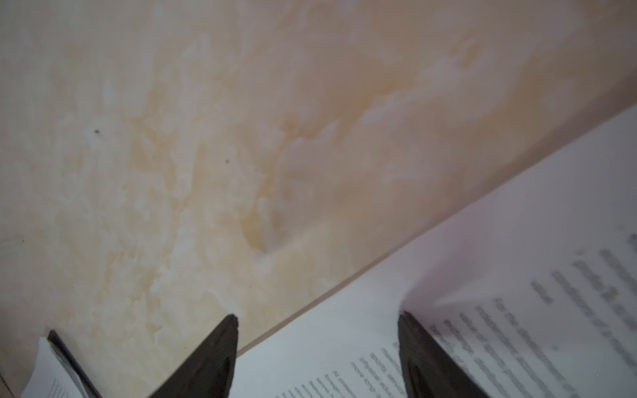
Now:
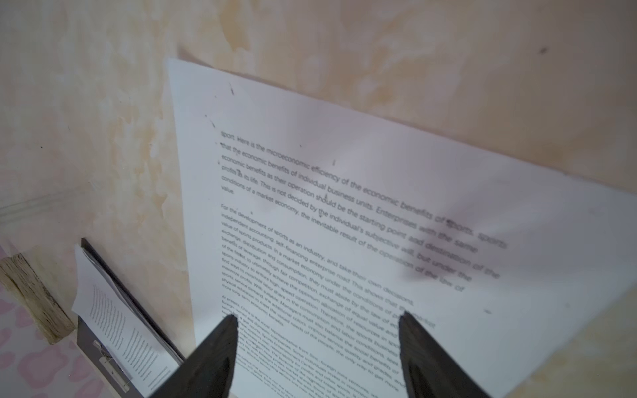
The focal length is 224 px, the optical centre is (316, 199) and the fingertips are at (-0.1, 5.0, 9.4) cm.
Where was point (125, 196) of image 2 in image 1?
[114, 312]
